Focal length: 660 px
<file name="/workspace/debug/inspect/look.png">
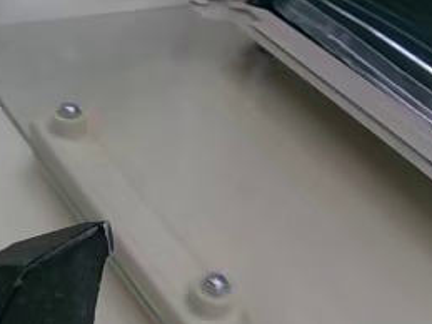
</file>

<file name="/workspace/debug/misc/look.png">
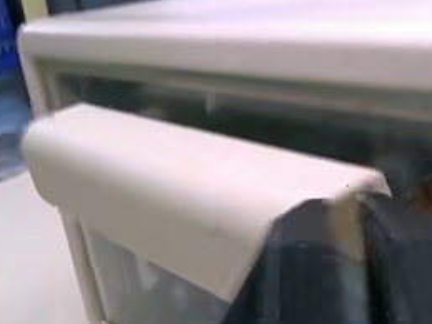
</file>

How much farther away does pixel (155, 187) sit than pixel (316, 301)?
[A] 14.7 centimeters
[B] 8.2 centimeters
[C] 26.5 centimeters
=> [B]
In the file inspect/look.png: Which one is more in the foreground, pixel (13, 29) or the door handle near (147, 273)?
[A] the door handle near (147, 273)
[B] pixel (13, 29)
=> [A]
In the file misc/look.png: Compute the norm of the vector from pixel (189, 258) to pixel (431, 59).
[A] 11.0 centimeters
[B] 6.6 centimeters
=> [B]
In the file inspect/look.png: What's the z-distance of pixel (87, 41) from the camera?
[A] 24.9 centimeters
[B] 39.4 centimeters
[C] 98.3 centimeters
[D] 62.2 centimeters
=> [B]
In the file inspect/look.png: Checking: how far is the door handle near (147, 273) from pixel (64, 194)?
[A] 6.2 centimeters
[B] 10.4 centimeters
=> [A]
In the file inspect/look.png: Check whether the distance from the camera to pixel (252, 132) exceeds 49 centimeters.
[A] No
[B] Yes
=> [A]
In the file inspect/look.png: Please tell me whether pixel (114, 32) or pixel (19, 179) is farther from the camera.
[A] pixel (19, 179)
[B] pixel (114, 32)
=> [B]
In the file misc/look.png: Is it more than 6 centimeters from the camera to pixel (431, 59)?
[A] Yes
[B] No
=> [A]
